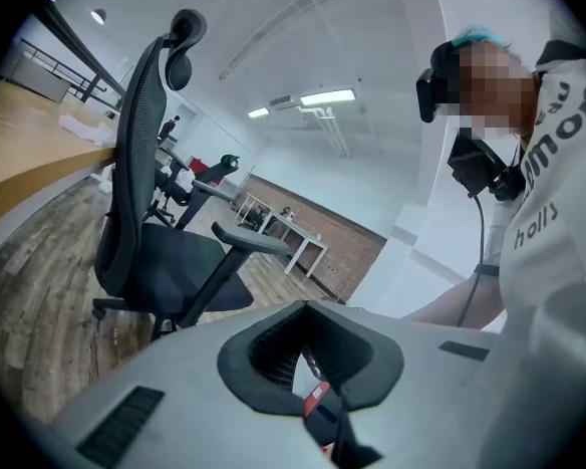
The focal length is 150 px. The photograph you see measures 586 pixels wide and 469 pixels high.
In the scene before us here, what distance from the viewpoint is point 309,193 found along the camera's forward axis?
358.2cm

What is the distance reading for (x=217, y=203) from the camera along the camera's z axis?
4.212 m

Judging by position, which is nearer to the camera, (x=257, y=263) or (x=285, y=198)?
(x=257, y=263)

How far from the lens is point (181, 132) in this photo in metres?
3.911

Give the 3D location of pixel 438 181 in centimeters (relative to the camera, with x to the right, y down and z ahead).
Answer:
(251.6, -90.6, 188.9)

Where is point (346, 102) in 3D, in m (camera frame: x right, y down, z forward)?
(1.005, -2.543, 2.253)

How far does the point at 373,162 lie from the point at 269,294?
3219 millimetres

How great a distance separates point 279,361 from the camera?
0.078 m

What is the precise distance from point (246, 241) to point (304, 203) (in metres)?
3.409

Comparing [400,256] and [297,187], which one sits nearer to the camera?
[400,256]

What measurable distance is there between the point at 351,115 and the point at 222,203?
4278mm

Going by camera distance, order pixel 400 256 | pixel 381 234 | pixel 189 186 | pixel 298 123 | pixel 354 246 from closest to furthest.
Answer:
1. pixel 189 186
2. pixel 400 256
3. pixel 381 234
4. pixel 354 246
5. pixel 298 123

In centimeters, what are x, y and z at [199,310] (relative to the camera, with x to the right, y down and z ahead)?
(-27.8, 22.6, 39.2)

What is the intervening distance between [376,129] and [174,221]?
372.6 centimetres

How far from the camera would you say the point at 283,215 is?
11.266 feet

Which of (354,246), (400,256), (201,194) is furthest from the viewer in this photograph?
(354,246)

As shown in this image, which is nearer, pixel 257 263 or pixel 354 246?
pixel 257 263

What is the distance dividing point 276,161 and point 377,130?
3.307m

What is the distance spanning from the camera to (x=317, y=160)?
12.303ft

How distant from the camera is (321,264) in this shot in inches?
116.55

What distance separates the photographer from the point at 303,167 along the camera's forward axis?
394.9 centimetres

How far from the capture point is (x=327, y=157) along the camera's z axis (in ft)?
11.738

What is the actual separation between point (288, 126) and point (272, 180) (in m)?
1.723
